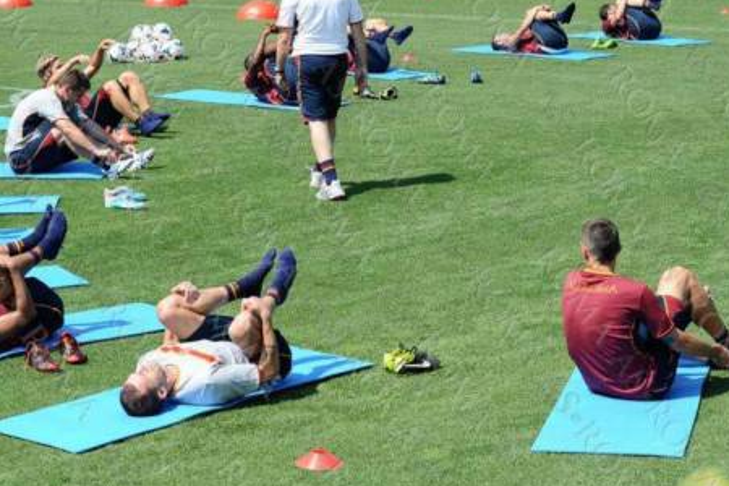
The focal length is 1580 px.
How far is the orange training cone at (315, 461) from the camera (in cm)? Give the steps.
Opposite edges: (294, 462), (343, 462)
Actual size ≈ 22.0 cm
Size in the image = 343 - 294 = 49 px
Depth = focal length × actual size / size in the image = 1580 × 22.0 / 49 = 709.4 cm
